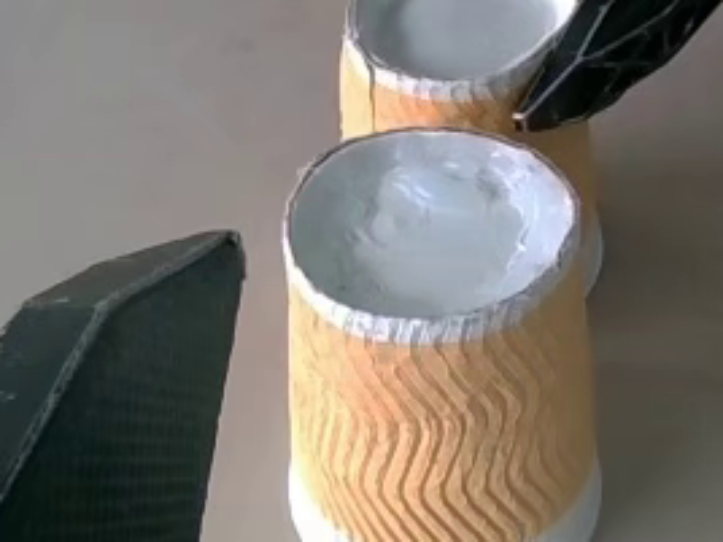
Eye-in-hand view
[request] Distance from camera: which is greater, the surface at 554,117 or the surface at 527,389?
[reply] surface at 554,117
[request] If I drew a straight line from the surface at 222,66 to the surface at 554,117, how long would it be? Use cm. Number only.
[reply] 16.8
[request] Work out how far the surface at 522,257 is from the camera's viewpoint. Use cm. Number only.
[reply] 18.6
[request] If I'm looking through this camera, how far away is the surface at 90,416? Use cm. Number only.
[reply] 7.3
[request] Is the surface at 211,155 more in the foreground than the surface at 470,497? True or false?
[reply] false
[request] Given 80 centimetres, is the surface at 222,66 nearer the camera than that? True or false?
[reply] true
